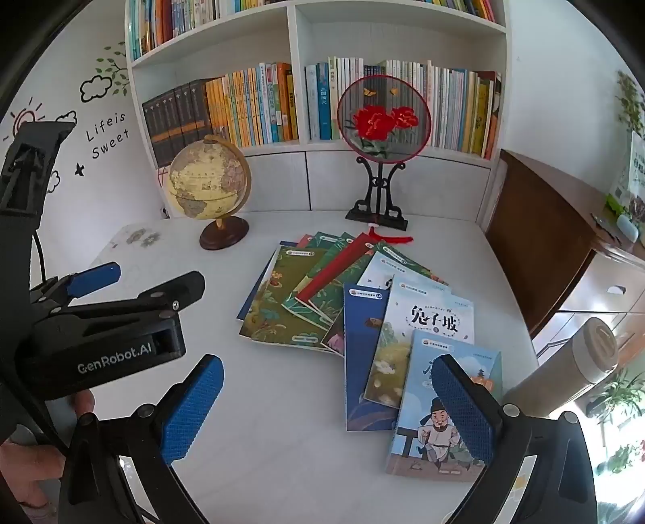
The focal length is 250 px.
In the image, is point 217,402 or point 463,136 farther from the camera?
point 463,136

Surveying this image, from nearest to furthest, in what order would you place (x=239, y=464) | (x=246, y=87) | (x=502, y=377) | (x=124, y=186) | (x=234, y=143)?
(x=239, y=464), (x=502, y=377), (x=246, y=87), (x=234, y=143), (x=124, y=186)

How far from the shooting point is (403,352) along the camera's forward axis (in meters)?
0.339

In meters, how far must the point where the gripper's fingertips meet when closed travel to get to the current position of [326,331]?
0.242

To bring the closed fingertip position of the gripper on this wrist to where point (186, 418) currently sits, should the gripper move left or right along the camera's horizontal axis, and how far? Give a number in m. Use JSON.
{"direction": "left", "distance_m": 0.053}

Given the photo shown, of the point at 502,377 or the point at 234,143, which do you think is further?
the point at 234,143

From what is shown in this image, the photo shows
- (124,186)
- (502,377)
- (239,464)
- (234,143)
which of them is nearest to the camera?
(239,464)

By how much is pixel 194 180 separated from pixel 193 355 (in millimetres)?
331

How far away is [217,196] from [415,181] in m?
0.468

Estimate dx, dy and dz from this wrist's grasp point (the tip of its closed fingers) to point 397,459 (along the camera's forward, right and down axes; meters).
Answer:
(0.105, 0.084, 0.169)

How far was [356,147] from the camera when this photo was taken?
49.5cm

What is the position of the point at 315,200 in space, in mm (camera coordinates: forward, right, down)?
(643, -29, -232)

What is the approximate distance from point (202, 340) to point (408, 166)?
0.587m

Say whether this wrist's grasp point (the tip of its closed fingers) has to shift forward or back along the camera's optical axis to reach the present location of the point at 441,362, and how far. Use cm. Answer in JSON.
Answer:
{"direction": "back", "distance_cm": 2.9}

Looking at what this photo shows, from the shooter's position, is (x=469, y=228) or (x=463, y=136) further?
(x=469, y=228)

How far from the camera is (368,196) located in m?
0.567

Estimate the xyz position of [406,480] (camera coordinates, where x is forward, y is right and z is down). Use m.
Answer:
(0.226, 0.100, 0.241)

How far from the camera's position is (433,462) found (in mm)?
226

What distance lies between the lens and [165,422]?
0.062 meters

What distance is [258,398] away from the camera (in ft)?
1.043

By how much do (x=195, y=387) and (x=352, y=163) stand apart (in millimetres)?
592

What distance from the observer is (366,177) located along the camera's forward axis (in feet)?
1.885

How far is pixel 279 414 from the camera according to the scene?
30.2 centimetres

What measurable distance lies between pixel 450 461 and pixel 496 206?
62.2 cm

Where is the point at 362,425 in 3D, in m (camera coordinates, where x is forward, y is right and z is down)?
(0.274, 0.045, 0.174)

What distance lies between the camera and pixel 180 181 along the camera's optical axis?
408mm

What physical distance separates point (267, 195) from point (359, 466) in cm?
65.0
